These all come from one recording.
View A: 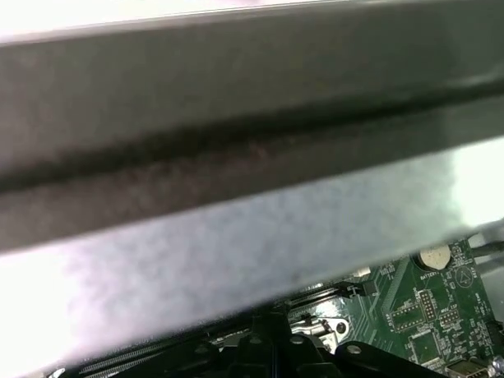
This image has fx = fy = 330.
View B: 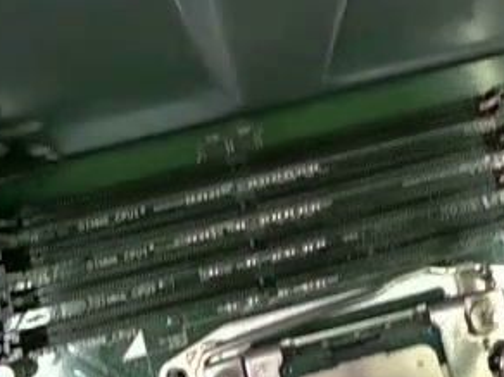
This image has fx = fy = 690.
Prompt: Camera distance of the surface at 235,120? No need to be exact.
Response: Approximately 7 inches.

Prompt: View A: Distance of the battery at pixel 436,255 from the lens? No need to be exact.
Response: About 7 inches.

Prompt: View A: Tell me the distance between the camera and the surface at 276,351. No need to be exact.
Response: It's roughly 4 inches from the lens.

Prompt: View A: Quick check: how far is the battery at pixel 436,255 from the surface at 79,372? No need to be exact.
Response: They're about 8 inches apart.

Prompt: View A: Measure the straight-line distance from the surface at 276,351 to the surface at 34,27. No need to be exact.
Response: About 9 inches, straight-line.

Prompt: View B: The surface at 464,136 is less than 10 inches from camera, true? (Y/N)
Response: Y

